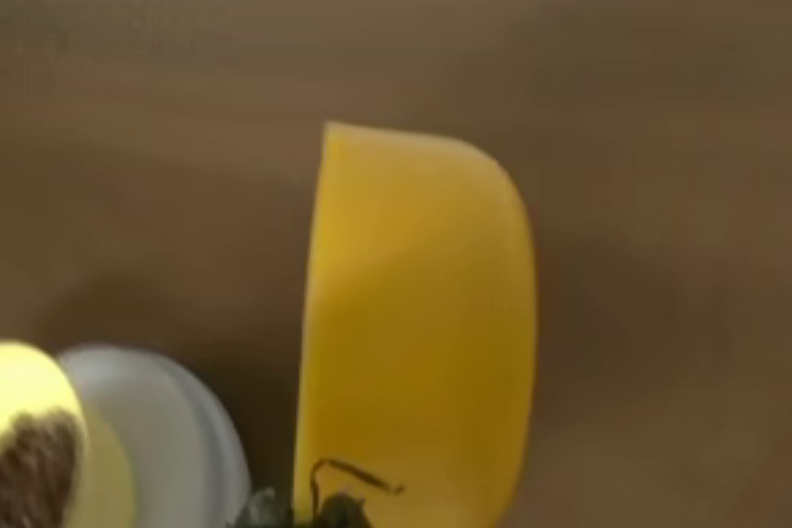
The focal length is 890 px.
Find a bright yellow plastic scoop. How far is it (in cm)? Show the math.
Location: (415, 401)
Edge pixels: (306, 334), (534, 350)
Span in pixels = sqrt((534 - 306)**2 + (350 - 334)**2) = 229 px
Real span ~ 2.9 cm
Distance from the camera = focal length * real span / span in pixels = 890 * 2.9 / 229 = 11.3 cm
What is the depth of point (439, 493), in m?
0.11
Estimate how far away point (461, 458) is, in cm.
10.6
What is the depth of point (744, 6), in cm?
37.8
